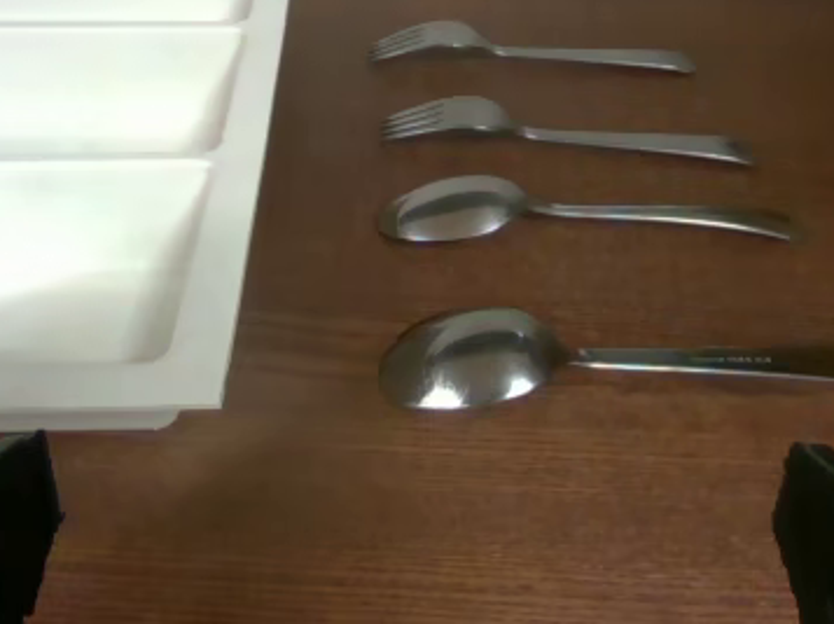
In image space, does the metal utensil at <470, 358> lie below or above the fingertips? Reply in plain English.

In the photo, the metal utensil at <470, 358> is above the fingertips.

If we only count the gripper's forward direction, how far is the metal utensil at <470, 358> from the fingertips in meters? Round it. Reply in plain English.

Something like 0.15 m.

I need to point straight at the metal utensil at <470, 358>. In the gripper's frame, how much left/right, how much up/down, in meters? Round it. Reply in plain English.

The gripper should go 0.02 m right and 0.10 m down.

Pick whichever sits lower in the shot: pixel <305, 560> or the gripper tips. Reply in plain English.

Pixel <305, 560> is lower in the shot.

